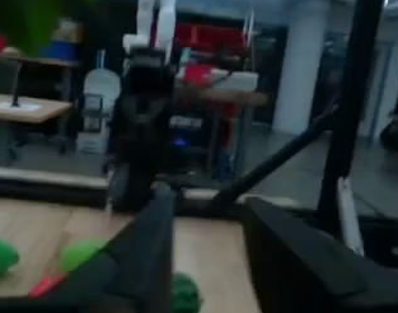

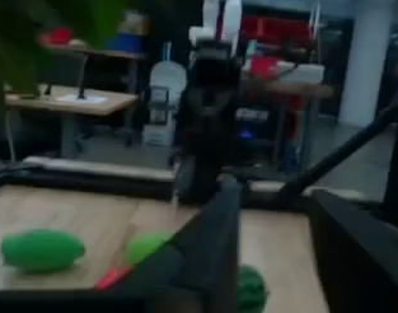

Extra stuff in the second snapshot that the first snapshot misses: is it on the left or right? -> left
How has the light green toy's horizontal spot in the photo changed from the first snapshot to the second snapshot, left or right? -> right
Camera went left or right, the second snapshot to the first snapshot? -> right
